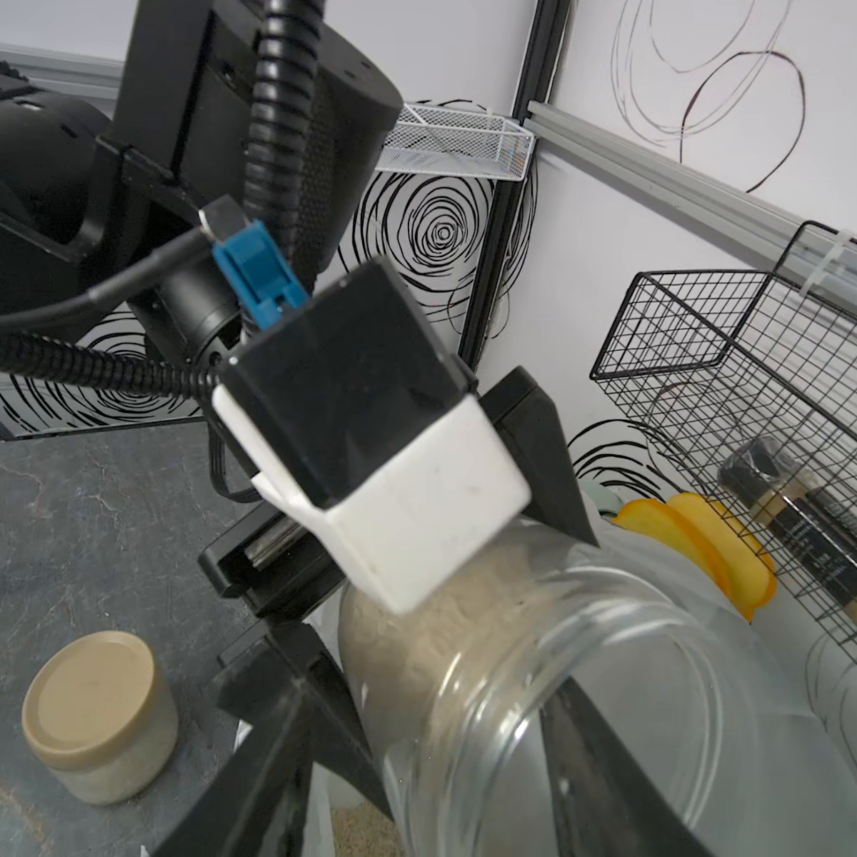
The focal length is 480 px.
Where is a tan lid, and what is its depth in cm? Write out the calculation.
Position in the image: (92, 694)
Edge pixels: (50, 659), (131, 740)
Span in pixels = √((131 - 50)² + (740 - 659)²) = 115 px
Physical span ≈ 8.3 cm
Depth = focal length × physical span / span in pixels = 480 × 8.3 / 115 = 34.6 cm
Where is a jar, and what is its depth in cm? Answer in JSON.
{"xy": [587, 632], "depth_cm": 8.7}
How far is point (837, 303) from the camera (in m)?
0.355
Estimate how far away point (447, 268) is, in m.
0.785
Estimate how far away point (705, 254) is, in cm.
48.2
